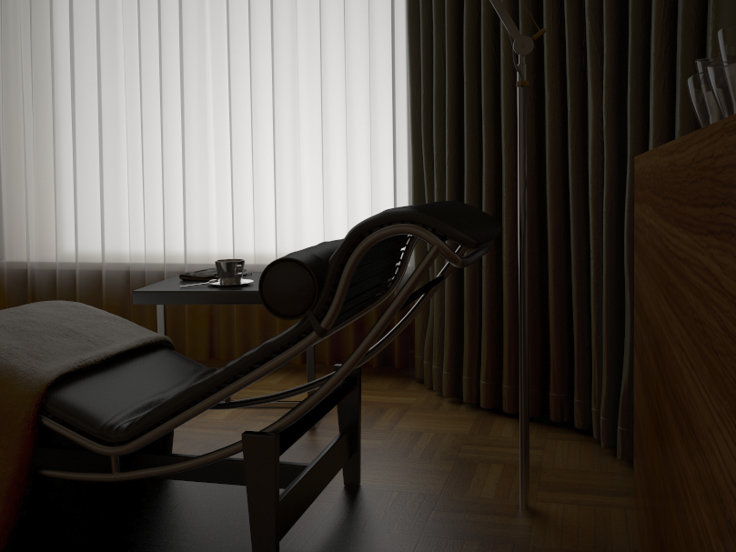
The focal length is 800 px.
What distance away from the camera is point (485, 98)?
111 inches

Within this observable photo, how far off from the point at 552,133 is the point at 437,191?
61 centimetres

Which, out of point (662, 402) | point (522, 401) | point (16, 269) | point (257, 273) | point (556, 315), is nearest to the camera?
point (662, 402)

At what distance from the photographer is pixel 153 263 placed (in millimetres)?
3768

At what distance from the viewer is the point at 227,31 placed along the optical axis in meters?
3.53

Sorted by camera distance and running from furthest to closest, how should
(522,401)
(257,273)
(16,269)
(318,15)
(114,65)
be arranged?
1. (16,269)
2. (114,65)
3. (318,15)
4. (257,273)
5. (522,401)

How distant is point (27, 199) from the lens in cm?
391

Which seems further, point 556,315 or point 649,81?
point 556,315

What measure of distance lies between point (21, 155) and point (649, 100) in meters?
3.00

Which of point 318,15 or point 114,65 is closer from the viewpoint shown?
point 318,15

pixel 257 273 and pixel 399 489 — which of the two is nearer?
pixel 399 489

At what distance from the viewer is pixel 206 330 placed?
373cm

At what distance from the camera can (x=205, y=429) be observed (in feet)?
9.32

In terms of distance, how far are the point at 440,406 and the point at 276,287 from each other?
5.09 ft

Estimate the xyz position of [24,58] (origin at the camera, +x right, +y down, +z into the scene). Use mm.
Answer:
(-1639, -1038, 3825)

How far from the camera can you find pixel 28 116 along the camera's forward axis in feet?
12.7

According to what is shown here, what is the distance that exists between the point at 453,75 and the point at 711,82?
5.84 ft

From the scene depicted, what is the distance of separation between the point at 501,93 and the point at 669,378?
75.5 inches

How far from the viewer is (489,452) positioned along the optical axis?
8.32ft

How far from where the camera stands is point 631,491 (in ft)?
7.22

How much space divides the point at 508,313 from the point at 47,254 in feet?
7.62

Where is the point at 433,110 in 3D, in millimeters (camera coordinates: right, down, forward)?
(255, -644, 3087)

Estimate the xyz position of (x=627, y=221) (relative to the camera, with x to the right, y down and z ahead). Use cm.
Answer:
(75, -16, 230)
